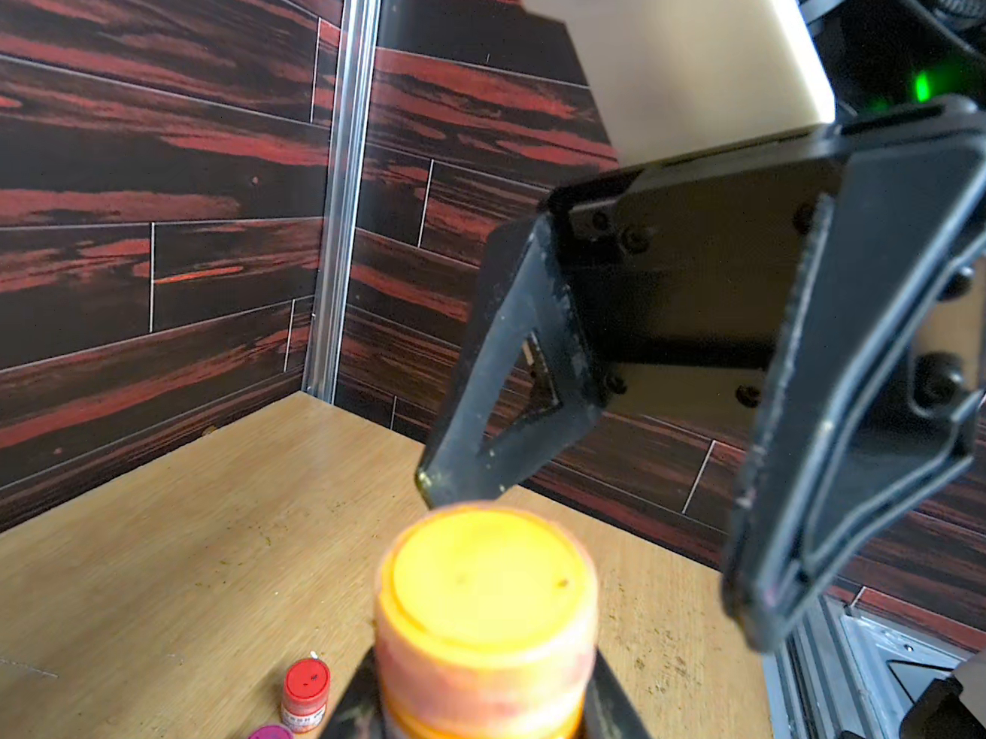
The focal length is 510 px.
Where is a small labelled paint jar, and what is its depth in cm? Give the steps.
Position in the image: (486, 615)
Endpoints: (377, 663), (593, 663)
Size in the image = 593 - 377 = 216 px
Actual size ≈ 2.9 cm
Depth = focal length × actual size / size in the image = 510 × 2.9 / 216 = 6.8 cm
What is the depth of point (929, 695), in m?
0.357
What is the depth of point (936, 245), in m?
0.085
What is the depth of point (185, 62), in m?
0.467
